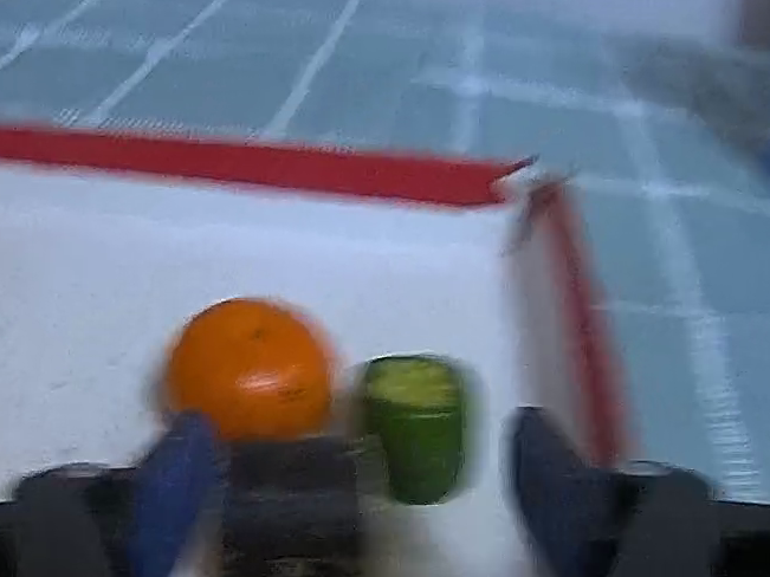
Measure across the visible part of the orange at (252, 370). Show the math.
True size ≈ 4.4 cm
Opposite edges: (163, 370), (336, 370)
Size in the image = 336 − 163 = 173 px
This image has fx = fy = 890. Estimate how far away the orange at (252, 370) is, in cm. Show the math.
Depth = focal length × true size ÷ size in the image = 890 × 4.4 ÷ 173 = 22.6 cm
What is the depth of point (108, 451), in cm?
22.3
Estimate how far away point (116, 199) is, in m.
0.32
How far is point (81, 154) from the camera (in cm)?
31.9
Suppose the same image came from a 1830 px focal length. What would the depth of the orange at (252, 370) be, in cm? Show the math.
Depth = focal length × true size ÷ size in the image = 1830 × 4.4 ÷ 173 = 46.5 cm
